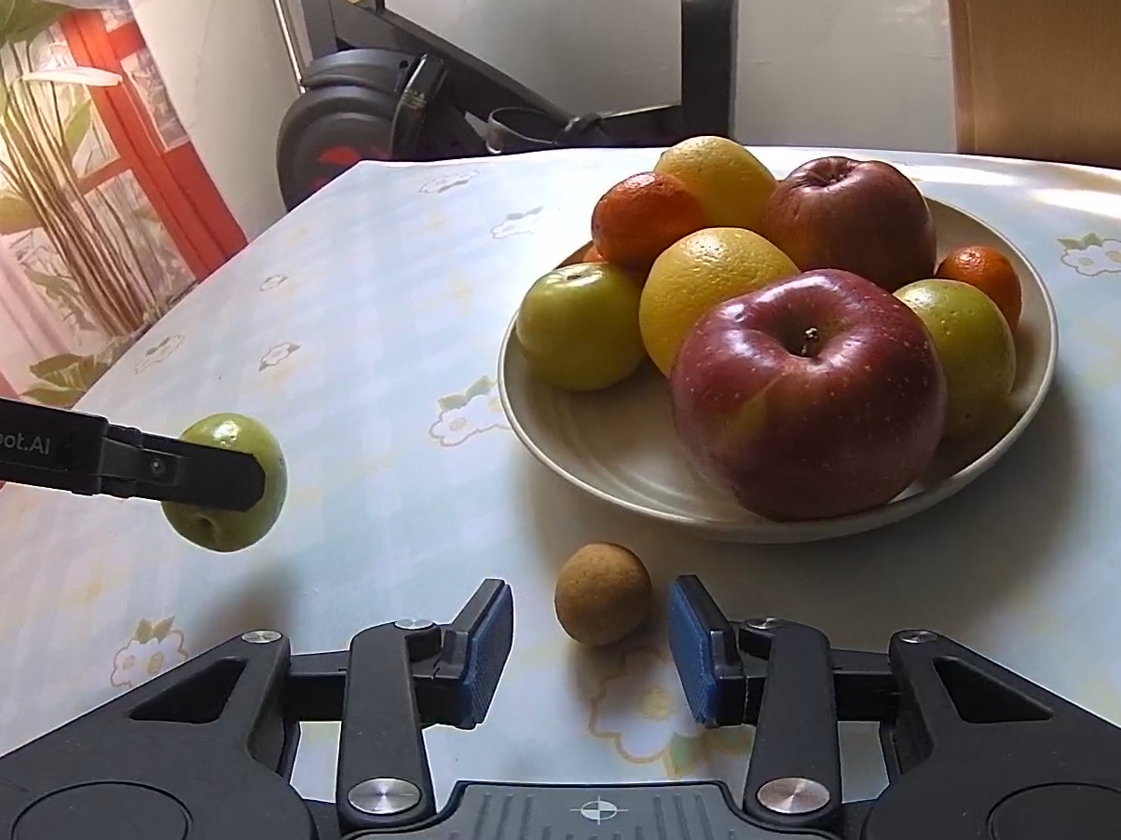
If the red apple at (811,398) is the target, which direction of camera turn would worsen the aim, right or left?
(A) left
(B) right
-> (A)
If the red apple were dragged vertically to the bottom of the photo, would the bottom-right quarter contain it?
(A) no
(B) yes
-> (B)
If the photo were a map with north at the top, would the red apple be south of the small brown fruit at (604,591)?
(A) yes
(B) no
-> (B)
